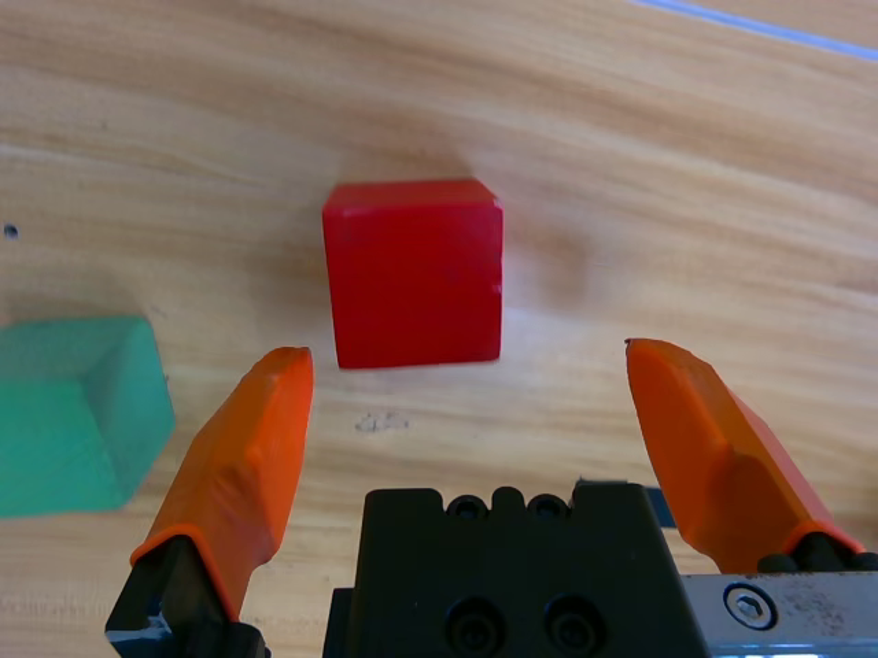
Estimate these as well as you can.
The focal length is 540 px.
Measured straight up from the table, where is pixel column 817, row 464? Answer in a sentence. Pixel column 817, row 464 is 0 mm above the table.
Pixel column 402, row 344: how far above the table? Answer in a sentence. Pixel column 402, row 344 is 41 mm above the table.
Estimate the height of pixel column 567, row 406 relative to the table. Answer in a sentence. Relative to the table, the height of pixel column 567, row 406 is 0 mm.
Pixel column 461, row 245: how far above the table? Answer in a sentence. Pixel column 461, row 245 is 41 mm above the table.
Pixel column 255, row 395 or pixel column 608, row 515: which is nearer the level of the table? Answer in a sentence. The one that's lower is pixel column 255, row 395.
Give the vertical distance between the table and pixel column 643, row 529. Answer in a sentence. Measured up from the table, pixel column 643, row 529 is at 104 mm.
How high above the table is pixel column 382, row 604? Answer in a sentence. Measured up from the table, pixel column 382, row 604 is at 112 mm.
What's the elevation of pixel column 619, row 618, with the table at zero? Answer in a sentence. Pixel column 619, row 618 is 117 mm above the table.
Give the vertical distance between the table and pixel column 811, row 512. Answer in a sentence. Measured up from the table, pixel column 811, row 512 is at 100 mm.
